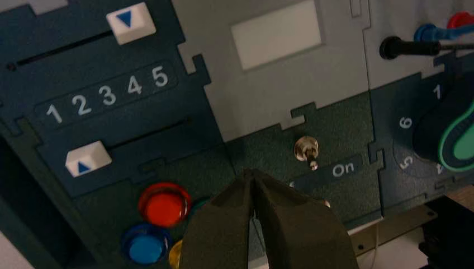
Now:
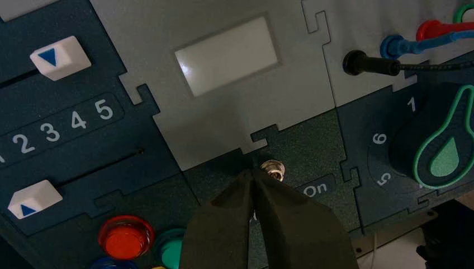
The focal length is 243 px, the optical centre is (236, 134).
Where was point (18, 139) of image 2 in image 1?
[77, 100]
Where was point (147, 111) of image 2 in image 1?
[199, 81]
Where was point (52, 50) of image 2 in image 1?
[129, 12]
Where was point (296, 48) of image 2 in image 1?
[339, 31]
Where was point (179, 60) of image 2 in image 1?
[234, 34]
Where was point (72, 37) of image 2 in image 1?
[143, 3]
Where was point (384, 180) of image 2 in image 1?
[406, 164]
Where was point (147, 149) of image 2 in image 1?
[195, 118]
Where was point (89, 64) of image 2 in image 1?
[154, 31]
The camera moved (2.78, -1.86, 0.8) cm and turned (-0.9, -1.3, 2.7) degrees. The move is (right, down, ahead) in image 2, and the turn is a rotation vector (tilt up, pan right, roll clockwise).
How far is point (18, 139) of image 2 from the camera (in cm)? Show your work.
Match in image 1: (77, 100)
Lens distortion: small
Corrected for the turn = (77, 100) rotated by (0.9, 1.3, -2.7) degrees = (83, 104)
Shift in x = 83 - 18 = 65 px
Pixels from centre = 83 - 236 = -153 px
Depth = (focal length * move right - pixels from centre * move ahead) / shift = (243 * 2.78 - (-153) * 0.8) / 65 = (675.54 - (-122.4)) / 65 = 797.94 / 65 = 12.3 cm
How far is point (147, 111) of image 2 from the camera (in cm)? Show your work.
Match in image 1: (199, 81)
Lens distortion: small
Corrected for the turn = (199, 81) rotated by (0.9, 1.3, -2.7) degrees = (202, 79)
Shift in x = 202 - 147 = 55 px
Pixels from centre = 202 - 236 = -34 px
Depth = (focal length * move right - pixels from centre * move ahead) / shift = (243 * 2.78 - (-34) * 0.8) / 55 = (675.54 - (-27.2)) / 55 = 702.74 / 55 = 12.8 cm
